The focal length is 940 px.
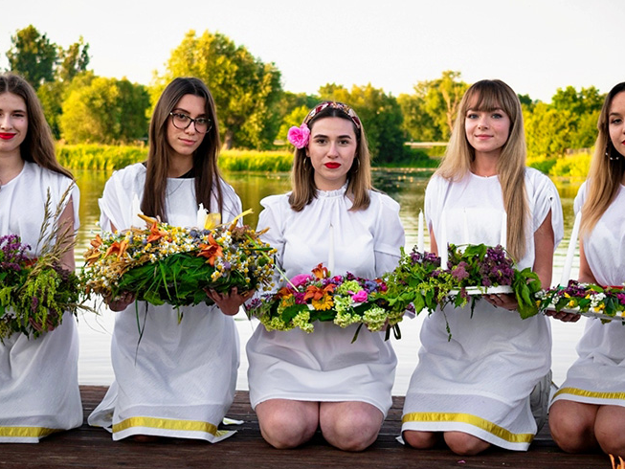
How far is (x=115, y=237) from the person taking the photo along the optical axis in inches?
178

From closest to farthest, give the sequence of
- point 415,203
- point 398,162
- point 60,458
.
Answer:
point 60,458
point 415,203
point 398,162

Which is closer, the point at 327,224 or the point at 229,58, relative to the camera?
the point at 327,224

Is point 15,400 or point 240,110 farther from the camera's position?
point 240,110

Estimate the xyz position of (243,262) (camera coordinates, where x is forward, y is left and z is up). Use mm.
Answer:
(4468, 327, -134)

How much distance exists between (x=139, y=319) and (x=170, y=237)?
90cm

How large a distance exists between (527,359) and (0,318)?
268 centimetres

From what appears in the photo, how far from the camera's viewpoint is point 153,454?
4.67 m

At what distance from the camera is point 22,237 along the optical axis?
5.16m

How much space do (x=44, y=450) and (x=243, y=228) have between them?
1510mm

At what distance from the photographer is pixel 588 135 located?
142ft

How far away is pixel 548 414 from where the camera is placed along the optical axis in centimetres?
497

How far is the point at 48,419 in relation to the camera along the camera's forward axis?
4943mm

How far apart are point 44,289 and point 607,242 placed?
2.86m

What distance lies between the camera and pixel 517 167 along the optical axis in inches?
197

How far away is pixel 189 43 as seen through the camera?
51.2 m

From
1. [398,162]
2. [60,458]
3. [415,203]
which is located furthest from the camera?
[398,162]

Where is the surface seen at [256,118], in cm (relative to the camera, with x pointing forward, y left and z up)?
(4520, 271, 558)

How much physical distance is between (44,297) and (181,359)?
891 mm

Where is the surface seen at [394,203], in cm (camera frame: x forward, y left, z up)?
(531, -46, 18)

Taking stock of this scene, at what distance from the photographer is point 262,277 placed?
458 cm

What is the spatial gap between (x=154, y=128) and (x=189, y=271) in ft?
3.79

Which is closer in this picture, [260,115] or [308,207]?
[308,207]
